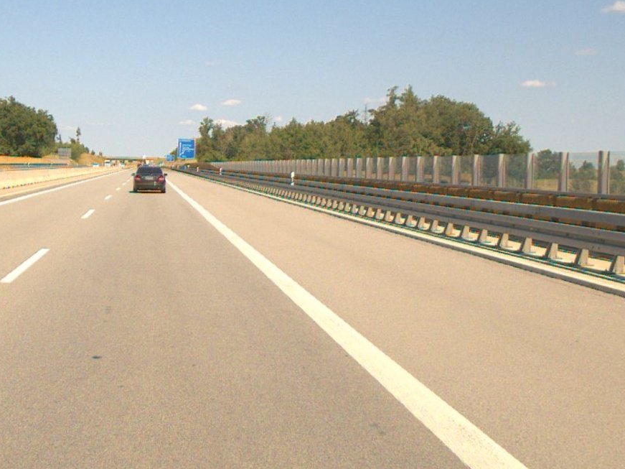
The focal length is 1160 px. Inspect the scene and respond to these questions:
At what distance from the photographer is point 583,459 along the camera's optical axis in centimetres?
646

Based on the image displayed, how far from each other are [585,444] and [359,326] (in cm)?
472

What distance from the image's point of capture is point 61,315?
11748mm

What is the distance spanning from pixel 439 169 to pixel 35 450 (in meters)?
27.3

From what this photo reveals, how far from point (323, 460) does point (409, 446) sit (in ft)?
2.08

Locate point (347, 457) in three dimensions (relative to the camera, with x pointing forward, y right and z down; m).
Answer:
(6.32, 0.18, 1.13)

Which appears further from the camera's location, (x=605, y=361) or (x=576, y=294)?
(x=576, y=294)

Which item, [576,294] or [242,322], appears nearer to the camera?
[242,322]

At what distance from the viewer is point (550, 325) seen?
11.7 m

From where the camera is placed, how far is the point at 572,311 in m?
12.9

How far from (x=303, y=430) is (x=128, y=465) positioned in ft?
4.23

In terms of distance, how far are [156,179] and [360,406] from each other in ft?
172

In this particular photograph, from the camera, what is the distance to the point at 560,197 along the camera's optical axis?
23.0 m

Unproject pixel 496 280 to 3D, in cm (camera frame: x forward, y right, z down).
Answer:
(1619, 247, 58)

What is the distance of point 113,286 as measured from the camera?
14.7 m

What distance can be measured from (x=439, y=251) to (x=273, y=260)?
3.62 metres

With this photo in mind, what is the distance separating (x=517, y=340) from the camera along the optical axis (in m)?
10.7

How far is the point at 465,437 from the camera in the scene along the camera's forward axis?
22.6 ft

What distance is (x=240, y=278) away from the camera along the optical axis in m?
15.9

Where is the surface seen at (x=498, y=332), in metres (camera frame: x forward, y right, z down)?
(11.18, 1.72, 0.87)

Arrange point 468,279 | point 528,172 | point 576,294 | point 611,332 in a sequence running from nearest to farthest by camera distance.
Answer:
1. point 611,332
2. point 576,294
3. point 468,279
4. point 528,172

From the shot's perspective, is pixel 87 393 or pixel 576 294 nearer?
pixel 87 393

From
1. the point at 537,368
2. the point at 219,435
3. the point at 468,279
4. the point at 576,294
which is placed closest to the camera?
the point at 219,435
